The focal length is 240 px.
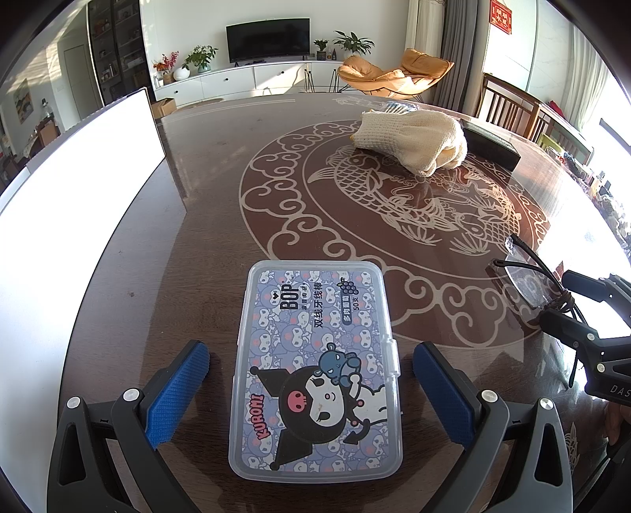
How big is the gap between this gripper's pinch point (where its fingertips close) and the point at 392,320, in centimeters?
4.6

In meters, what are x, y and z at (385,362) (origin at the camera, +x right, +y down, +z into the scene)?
(0.026, 0.031, 0.078)

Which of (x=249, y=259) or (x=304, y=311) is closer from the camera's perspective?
(x=304, y=311)

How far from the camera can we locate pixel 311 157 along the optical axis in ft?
0.715

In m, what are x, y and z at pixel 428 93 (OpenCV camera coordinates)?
(1.295, -1.967, 1.871)

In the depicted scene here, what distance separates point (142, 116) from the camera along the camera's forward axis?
0.565 ft

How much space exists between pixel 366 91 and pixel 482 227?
176.5cm

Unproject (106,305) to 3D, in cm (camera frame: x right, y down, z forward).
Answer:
(-14.1, 2.2, 12.3)

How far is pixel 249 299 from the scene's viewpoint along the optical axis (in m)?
0.092

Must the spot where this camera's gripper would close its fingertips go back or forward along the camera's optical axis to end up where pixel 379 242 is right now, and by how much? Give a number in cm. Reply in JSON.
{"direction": "forward", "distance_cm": 2.2}

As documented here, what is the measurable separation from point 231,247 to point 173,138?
0.895 ft

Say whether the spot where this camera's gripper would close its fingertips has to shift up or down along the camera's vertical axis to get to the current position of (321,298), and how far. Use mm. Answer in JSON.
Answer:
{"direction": "up", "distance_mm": 25}

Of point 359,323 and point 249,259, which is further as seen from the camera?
point 249,259

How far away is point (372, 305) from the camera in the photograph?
91 millimetres

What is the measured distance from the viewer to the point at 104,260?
0.479ft

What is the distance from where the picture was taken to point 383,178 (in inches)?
7.77

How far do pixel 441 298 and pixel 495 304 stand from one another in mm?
44

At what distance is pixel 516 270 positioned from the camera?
0.140 m

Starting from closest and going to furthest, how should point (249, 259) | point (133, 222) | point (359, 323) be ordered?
point (359, 323) < point (249, 259) < point (133, 222)

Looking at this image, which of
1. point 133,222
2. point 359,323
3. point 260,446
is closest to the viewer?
point 260,446

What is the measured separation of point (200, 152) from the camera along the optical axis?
0.237 meters

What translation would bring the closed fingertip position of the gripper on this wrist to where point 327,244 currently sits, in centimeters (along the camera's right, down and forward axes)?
(1.1, -5.3, 2.0)

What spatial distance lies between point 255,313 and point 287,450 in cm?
5.1

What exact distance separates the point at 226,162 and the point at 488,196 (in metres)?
0.274

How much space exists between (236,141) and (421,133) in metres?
0.204

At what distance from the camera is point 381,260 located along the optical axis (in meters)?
0.144

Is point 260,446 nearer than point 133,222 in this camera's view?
Yes
